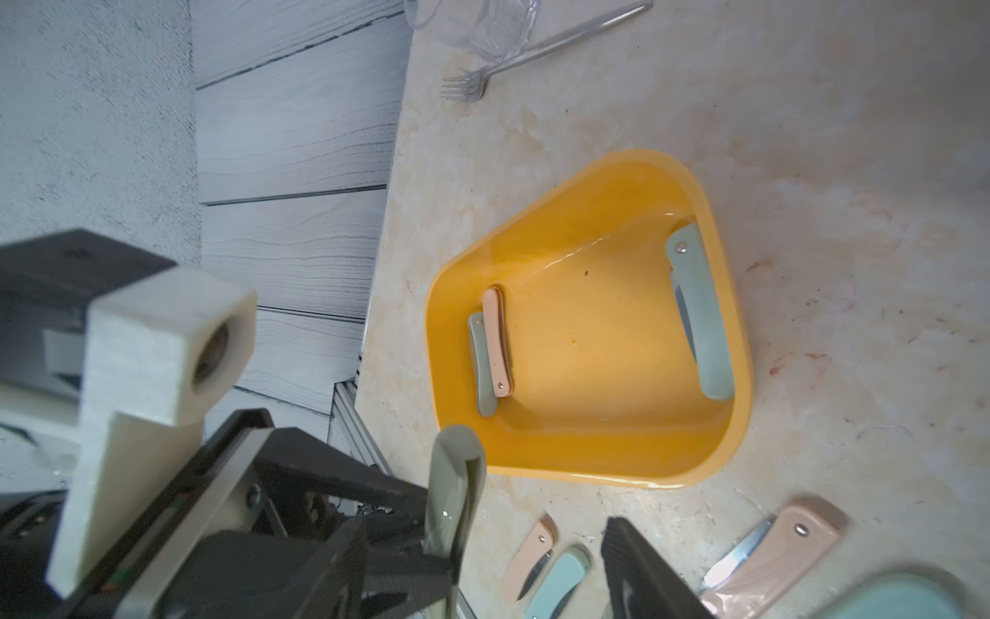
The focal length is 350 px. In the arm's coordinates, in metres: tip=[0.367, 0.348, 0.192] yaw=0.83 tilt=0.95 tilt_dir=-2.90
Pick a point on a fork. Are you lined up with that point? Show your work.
Fork: pixel (462, 88)
Going straight down, the gripper lands at: (709, 420)
Gap right in the picture ≈ -0.235 m
Gap up in the picture ≈ 0.297 m
Picture right, in the arm's axes = (cos(yaw), sin(yaw)) = (cos(0.83), sin(0.83)) = (0.675, 0.738)
Picture up, in the arm's axes = (-sin(yaw), cos(yaw)) = (-0.738, 0.675)
Move = gap right · picture right + gap up · picture up = -0.235 · (0.675, 0.738) + 0.297 · (-0.738, 0.675) = (-0.378, 0.027) m
Goal = tip + move = (0.367, 0.348) + (-0.378, 0.027) = (-0.011, 0.375) m
Length of the move = √((-0.378)² + 0.027²) = 0.379 m
Lined up (within 0.02 m)? 0.379 ≥ 0.02, so no
